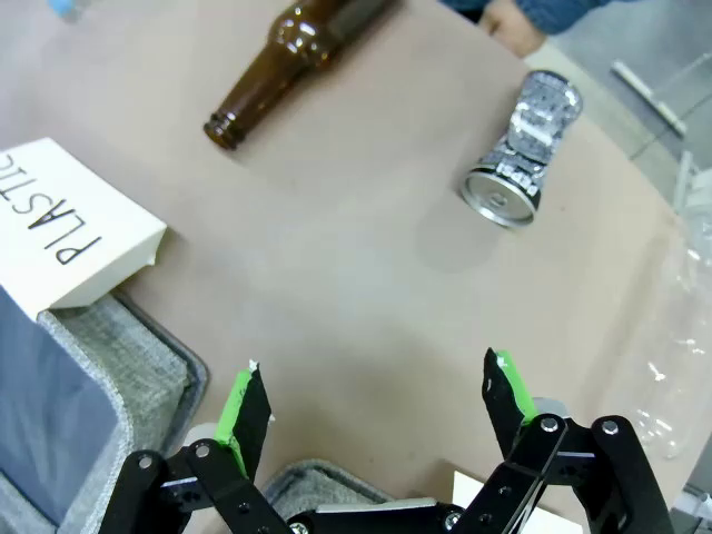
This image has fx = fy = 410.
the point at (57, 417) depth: 221 mm.
